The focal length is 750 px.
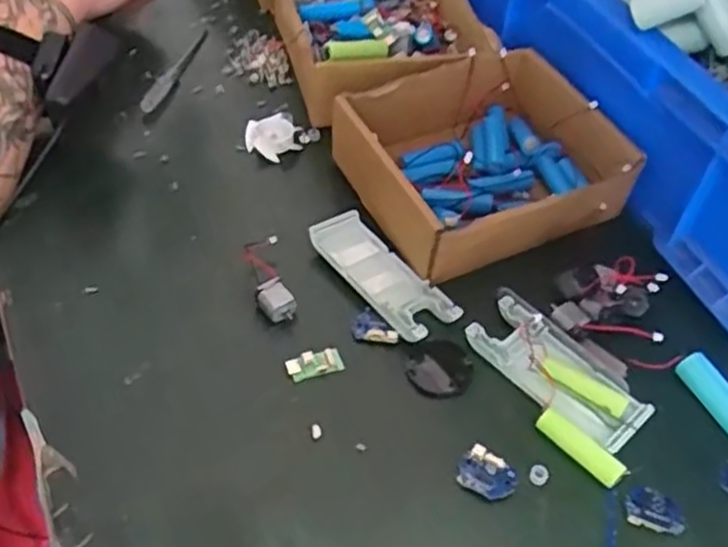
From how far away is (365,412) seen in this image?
0.412m

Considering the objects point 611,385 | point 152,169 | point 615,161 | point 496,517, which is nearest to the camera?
point 496,517

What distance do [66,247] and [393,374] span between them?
225mm

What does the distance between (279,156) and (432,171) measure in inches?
4.37

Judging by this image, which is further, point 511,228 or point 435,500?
point 511,228

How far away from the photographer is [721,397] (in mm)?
419

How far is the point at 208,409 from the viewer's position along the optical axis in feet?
1.352

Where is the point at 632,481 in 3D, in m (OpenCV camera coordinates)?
(0.139, 0.108, 0.390)

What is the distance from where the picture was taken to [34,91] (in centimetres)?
48.3

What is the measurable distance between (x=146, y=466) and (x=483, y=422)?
0.179m

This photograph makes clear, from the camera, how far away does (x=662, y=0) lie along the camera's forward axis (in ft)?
1.409

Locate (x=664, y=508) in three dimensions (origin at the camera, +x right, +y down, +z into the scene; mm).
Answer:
(153, 120, 382)

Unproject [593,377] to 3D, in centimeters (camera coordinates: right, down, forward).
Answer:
(12.8, 5.8, 42.0)

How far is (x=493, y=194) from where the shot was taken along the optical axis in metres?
0.501

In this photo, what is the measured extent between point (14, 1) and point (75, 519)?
0.334 metres

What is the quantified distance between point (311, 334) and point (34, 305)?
0.539 ft

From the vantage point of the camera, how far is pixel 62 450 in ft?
1.265

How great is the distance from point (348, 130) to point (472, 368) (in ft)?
0.595

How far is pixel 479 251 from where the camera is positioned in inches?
18.08

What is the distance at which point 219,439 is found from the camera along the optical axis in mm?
398

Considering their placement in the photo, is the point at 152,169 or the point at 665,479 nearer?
the point at 665,479

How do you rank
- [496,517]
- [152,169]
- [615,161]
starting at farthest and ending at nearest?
[152,169], [615,161], [496,517]

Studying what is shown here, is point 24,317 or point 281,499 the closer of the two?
point 281,499
